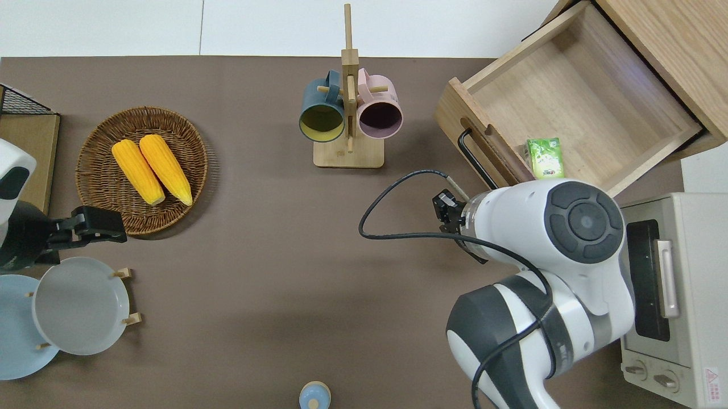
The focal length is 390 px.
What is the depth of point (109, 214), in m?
0.46
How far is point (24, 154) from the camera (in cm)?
34.9
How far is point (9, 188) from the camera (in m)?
0.34
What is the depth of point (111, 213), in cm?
46.5
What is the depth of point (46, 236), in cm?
40.4
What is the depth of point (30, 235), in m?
0.39
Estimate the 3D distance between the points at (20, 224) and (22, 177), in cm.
5.3
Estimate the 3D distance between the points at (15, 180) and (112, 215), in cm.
12.5
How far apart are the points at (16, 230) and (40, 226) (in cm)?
3.0
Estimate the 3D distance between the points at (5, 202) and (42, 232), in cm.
6.3
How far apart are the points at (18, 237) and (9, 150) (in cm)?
8.4
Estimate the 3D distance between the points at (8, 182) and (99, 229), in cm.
11.0
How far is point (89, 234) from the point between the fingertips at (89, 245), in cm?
7.5
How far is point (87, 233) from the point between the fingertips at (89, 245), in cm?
7.6
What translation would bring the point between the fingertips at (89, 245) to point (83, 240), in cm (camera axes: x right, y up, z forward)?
3.9, 1.3, -6.6
